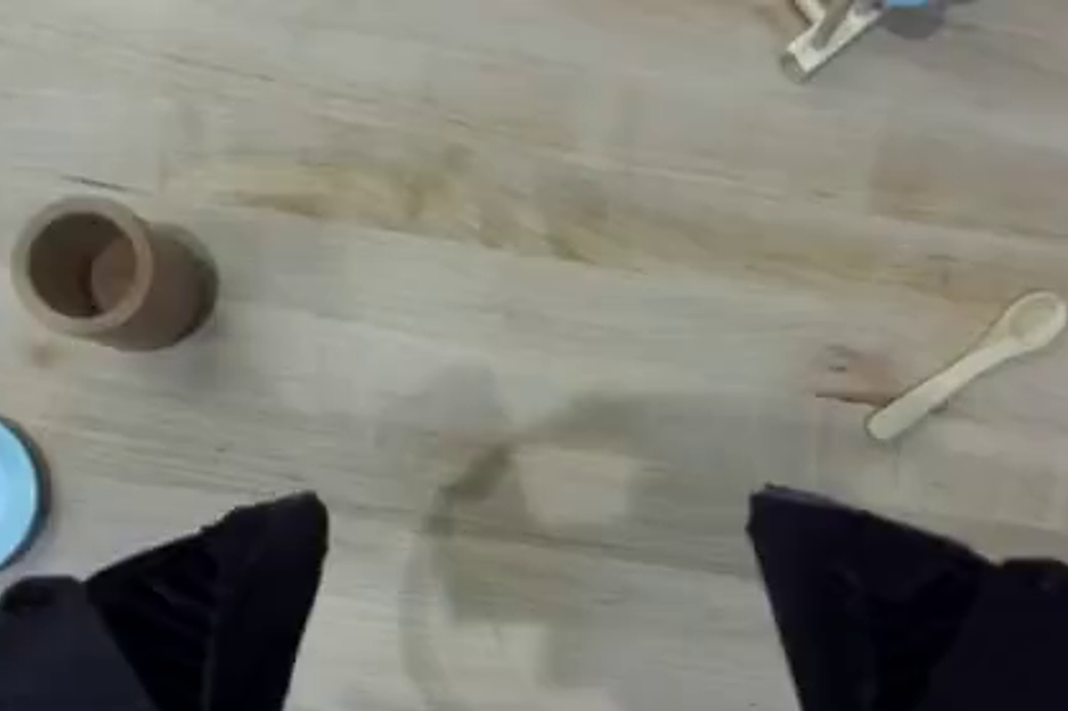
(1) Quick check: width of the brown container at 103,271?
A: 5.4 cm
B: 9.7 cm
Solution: A: 5.4 cm
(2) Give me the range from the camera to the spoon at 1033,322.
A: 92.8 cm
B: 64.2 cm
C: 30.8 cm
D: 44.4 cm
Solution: D: 44.4 cm
